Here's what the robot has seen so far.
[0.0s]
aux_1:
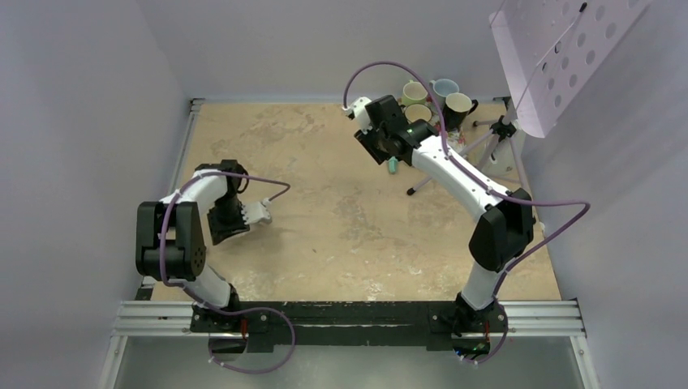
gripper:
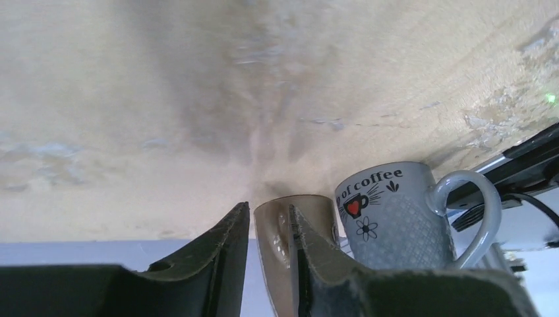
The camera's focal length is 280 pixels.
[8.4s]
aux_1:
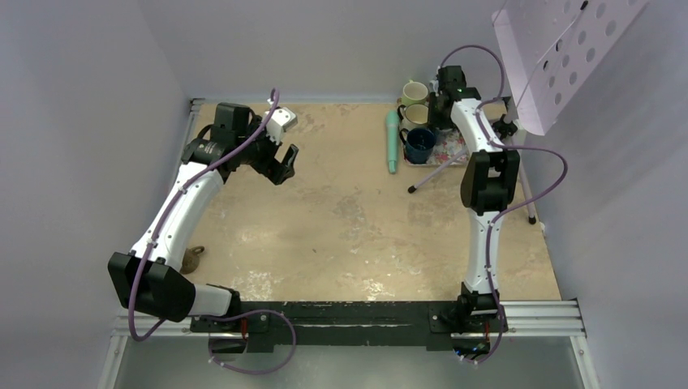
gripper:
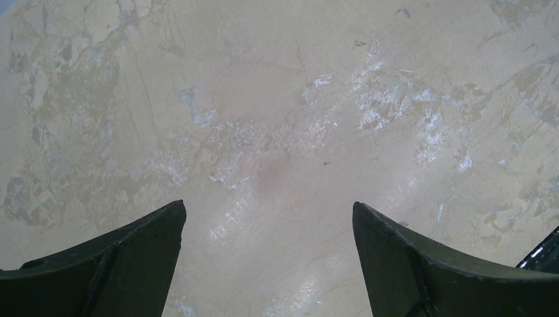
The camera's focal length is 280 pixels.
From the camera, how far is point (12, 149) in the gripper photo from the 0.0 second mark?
About 0.124 m.
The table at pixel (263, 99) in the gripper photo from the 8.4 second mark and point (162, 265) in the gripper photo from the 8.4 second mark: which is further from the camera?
Farther: the table at pixel (263, 99) in the gripper photo from the 8.4 second mark
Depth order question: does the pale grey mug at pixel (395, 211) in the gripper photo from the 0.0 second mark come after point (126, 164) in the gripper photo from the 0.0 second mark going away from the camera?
Yes
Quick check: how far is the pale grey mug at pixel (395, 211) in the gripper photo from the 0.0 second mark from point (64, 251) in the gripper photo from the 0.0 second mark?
About 0.295 m apart.
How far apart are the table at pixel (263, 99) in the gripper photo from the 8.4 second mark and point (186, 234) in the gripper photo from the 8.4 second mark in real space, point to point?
About 0.200 m, straight-line.
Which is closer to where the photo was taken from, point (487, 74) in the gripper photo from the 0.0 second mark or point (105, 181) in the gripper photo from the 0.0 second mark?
The closer one is point (487, 74) in the gripper photo from the 0.0 second mark.
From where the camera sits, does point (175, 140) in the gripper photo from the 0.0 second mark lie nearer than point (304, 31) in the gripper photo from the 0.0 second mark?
No
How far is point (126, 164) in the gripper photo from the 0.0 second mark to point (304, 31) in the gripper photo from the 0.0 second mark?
Close to 0.113 m.
